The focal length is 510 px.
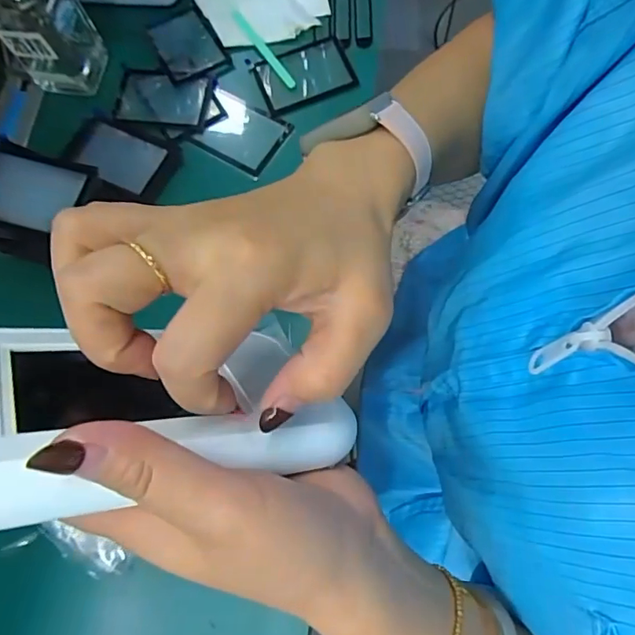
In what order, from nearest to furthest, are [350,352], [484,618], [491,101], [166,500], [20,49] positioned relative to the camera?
[166,500]
[350,352]
[484,618]
[491,101]
[20,49]

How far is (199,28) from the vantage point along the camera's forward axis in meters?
0.480

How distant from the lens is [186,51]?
47.1cm

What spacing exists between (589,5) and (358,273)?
14.8cm

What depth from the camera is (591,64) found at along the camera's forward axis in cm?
19.7

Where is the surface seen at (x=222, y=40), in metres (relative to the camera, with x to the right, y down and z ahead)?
(-0.086, -0.253, 0.471)

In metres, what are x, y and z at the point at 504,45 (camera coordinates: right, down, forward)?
(0.099, -0.143, 0.264)

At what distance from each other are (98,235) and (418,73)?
8.53 inches

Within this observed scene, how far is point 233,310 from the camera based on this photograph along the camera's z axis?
0.526 feet

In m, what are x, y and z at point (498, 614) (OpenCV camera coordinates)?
(0.082, 0.134, 0.224)

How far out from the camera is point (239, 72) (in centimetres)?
46.0

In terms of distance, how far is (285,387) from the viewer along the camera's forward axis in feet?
0.576

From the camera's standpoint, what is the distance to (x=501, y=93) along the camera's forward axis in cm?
26.1

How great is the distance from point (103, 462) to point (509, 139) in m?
0.239

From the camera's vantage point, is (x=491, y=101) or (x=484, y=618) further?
(x=491, y=101)

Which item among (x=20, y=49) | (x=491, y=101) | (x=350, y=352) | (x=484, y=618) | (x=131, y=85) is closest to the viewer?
(x=350, y=352)

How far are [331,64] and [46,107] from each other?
255mm

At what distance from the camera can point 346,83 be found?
1.469ft

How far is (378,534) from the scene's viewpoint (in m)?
0.193

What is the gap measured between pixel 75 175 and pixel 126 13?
0.752 ft

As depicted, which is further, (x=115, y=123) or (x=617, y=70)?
(x=115, y=123)

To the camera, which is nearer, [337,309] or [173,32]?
[337,309]

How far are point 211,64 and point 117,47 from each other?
0.298 ft
